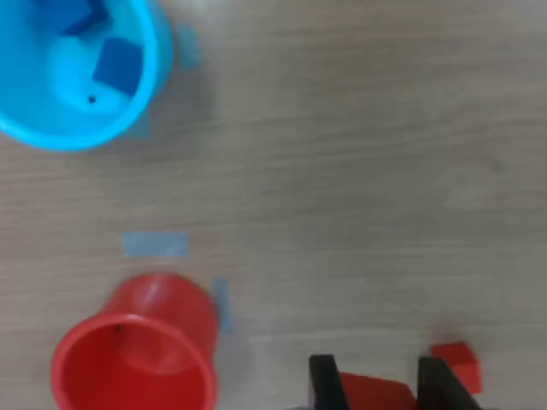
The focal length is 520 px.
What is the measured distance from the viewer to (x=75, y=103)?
31.3cm

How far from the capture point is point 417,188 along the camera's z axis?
334mm

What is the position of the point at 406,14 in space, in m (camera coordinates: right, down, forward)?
(0.077, -0.110, 0.302)

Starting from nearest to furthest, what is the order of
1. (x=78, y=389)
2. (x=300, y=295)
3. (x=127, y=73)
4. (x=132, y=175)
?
(x=127, y=73)
(x=78, y=389)
(x=132, y=175)
(x=300, y=295)

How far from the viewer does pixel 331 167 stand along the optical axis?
332 millimetres

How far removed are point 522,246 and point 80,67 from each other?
298 millimetres

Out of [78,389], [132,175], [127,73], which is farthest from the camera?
[132,175]

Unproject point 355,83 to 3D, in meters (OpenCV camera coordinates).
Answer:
(0.050, -0.074, 0.315)

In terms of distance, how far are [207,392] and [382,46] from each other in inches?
8.78

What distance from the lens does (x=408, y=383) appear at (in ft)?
1.246

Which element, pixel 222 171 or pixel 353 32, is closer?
pixel 353 32

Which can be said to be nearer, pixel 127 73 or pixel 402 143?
pixel 127 73

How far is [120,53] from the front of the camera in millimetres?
292

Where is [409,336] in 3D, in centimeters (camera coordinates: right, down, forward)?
(9.6, 9.1, 36.8)

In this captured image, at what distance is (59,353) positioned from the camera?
0.290 meters

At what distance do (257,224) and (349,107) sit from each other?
96mm

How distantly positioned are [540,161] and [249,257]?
7.61 inches

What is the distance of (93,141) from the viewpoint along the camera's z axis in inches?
10.06

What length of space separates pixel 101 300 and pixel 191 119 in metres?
0.145

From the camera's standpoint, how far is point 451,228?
34.2 centimetres

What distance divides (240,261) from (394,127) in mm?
134

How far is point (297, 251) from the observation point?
351 mm

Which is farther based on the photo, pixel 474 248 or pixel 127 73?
pixel 474 248
